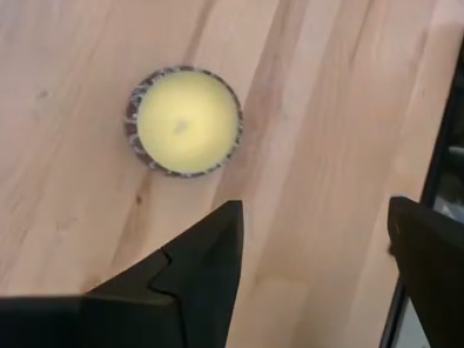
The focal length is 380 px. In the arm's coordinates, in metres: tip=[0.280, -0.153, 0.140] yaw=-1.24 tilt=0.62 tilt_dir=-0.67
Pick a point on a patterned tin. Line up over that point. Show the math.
Patterned tin: at (183, 121)
Spot straight below the gripper: (188, 175)
Error right in the image ≈ -0.002 m
Error up in the image ≈ 0.029 m
Image right, in the arm's axes = (cos(yaw), sin(yaw)) = (cos(-1.24), sin(-1.24)) = (0.325, -0.946)
Image up, in the arm's axes = (-sin(yaw), cos(yaw)) = (0.946, 0.325)
Move = error right · image right + error up · image up = -0.002 · (0.325, -0.946) + 0.029 · (0.946, 0.325) = (0.027, 0.011) m
New position = tip + move = (0.280, -0.153) + (0.027, 0.011) = (0.307, -0.142) m
Distance to move = √(0.027² + 0.011²) = 0.029 m
Lined up to begin with (within 0.02 m)? 0.029 ≥ 0.02, so no
